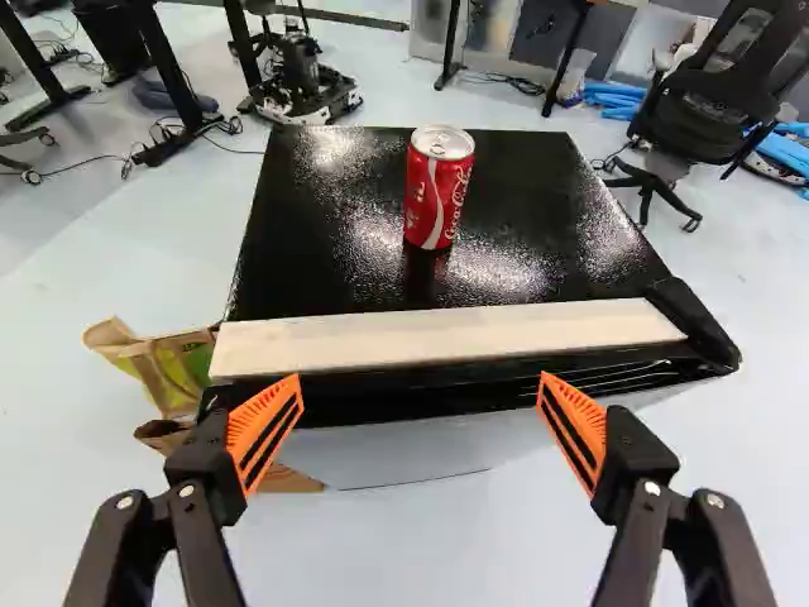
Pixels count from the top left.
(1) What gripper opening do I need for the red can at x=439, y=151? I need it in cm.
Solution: The red can at x=439, y=151: about 5.7 cm.
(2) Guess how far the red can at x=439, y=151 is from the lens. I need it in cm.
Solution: 25.1 cm, roughly.
